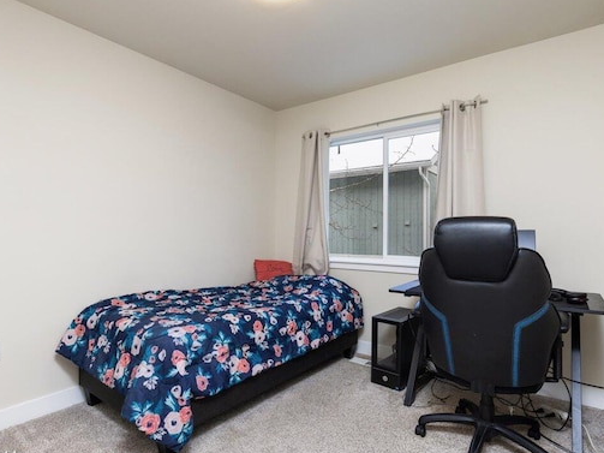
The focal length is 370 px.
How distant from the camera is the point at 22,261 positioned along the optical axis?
2.11m

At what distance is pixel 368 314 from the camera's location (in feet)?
10.7

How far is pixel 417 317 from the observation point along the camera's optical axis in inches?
101

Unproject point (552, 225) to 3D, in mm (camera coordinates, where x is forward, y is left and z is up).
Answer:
(2449, -1661, 7)

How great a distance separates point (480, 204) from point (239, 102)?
233cm

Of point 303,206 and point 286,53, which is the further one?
point 303,206

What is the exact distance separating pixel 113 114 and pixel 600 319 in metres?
3.46

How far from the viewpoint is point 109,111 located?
8.37 ft

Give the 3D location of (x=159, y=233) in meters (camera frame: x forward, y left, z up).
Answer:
(2.83, 1.09, -0.06)

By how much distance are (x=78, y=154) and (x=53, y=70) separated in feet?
1.66

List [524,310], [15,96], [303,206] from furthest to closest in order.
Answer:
[303,206]
[15,96]
[524,310]

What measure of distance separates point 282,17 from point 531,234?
6.62ft

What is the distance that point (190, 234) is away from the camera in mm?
3064

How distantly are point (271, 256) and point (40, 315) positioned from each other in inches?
84.1

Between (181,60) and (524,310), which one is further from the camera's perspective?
(181,60)

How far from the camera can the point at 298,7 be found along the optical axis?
7.14 feet

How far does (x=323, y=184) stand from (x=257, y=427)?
2220 millimetres

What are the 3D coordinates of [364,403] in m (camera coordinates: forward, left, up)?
(2.30, -0.39, -1.11)

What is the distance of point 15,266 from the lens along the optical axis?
208cm

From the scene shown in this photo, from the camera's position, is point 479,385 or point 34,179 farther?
point 34,179

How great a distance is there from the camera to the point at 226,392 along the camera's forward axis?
77.7 inches

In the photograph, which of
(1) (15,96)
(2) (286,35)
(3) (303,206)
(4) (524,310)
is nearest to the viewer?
(4) (524,310)

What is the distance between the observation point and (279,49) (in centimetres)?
267
